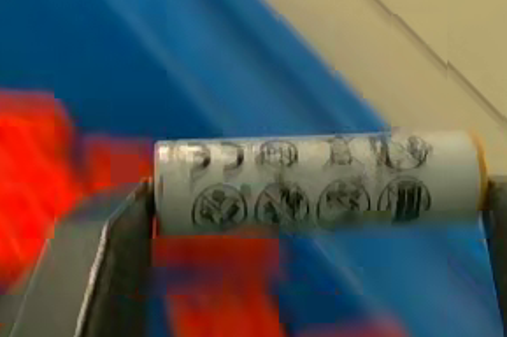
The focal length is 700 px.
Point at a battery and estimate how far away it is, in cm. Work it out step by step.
Position in the image: (320, 183)
Edge pixels: (153, 189), (484, 175)
Size in the image = sqrt((484 - 153)^2 + (189 - 175)^2) = 331 px
True size: about 4.7 cm
Distance from the camera = focal length * true size / size in the image = 700 * 4.7 / 331 = 9.9 cm
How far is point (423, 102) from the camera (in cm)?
25.0
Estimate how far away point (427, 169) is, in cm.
9.9
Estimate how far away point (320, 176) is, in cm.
9.8
